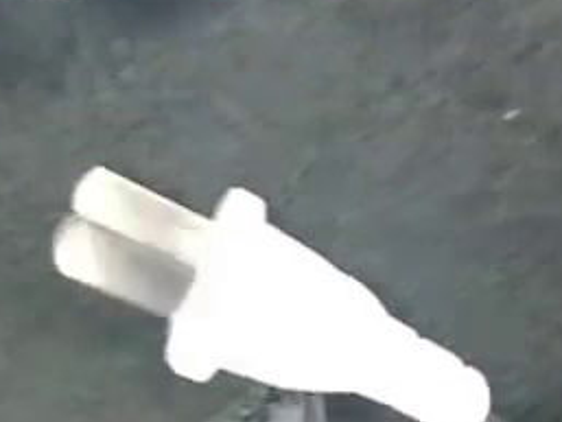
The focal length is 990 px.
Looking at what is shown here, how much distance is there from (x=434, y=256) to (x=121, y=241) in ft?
0.131

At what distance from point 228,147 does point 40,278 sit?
0.088 ft

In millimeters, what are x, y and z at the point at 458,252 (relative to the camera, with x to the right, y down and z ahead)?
(23, 5, 128)

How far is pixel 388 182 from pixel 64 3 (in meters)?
0.042

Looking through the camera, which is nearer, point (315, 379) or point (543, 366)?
point (315, 379)

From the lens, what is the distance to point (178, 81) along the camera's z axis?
11.6cm

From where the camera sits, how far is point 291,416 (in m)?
0.116

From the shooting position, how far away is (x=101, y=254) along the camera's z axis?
0.379 ft

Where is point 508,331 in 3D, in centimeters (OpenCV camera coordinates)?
(3.1, 1.6, 13.3)

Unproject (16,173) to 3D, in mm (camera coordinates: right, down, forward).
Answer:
(-29, -4, 117)

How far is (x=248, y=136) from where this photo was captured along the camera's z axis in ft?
0.392

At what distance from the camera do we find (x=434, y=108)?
122mm

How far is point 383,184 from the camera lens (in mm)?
124

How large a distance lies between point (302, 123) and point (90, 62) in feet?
0.081

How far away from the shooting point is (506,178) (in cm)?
12.6

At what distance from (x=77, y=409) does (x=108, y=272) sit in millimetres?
22

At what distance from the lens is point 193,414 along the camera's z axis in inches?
5.09

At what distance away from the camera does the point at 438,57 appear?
120 mm

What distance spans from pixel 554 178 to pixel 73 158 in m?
0.060

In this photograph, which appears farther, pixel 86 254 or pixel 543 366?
pixel 543 366
